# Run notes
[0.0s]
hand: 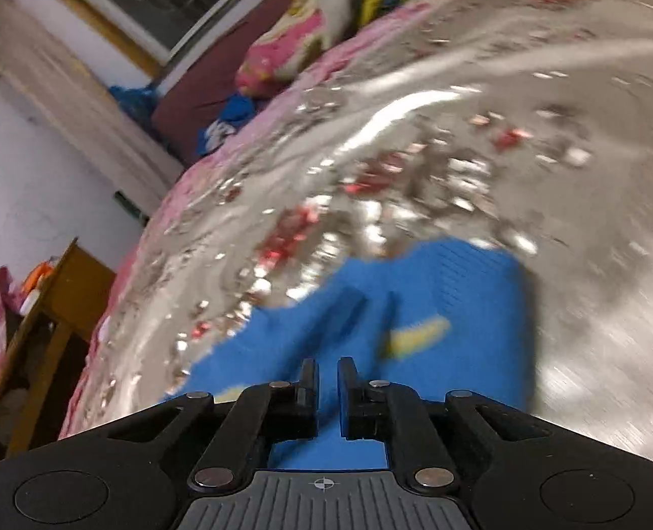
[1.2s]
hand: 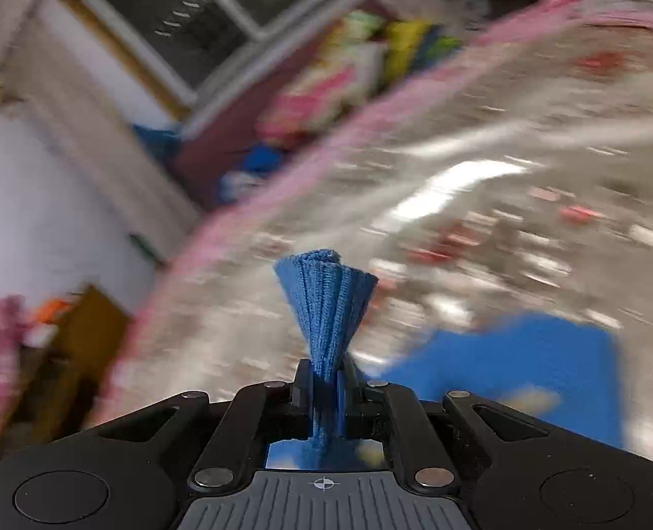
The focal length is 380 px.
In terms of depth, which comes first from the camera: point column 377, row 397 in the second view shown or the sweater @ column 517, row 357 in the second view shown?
Point column 377, row 397 in the second view shown.
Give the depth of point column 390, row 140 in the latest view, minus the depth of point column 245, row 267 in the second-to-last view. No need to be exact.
226 millimetres.
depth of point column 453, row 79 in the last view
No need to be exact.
784 millimetres.
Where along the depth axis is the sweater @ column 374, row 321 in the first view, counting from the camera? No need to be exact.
249 millimetres.
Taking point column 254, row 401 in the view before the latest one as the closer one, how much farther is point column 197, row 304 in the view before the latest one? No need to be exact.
424 millimetres.
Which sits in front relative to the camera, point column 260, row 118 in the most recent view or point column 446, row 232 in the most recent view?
Point column 446, row 232 in the most recent view.
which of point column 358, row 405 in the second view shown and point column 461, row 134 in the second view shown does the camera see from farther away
Point column 461, row 134 in the second view shown.
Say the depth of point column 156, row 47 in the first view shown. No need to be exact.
2013 millimetres.
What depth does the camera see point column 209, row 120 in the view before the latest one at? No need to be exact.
2051 millimetres.
